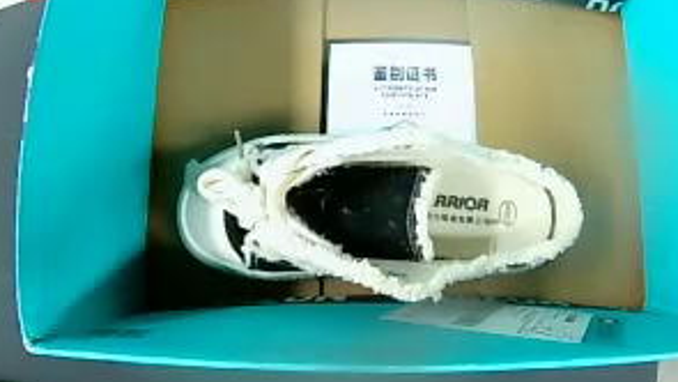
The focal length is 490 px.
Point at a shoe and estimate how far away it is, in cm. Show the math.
Pixel: (405, 212)
Opposite edges: (368, 288), (392, 131)
Span in pixels = sqrt((392 - 368)**2 + (288 - 131)**2) = 159 px
Actual span ~ 8.3 cm
Distance from the camera = focal length * actual span / span in pixels = 490 * 8.3 / 159 = 25.6 cm
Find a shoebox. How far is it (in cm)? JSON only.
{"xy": [196, 10], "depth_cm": 34.1}
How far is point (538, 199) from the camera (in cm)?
31.6
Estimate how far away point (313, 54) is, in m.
0.346
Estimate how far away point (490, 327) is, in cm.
24.9
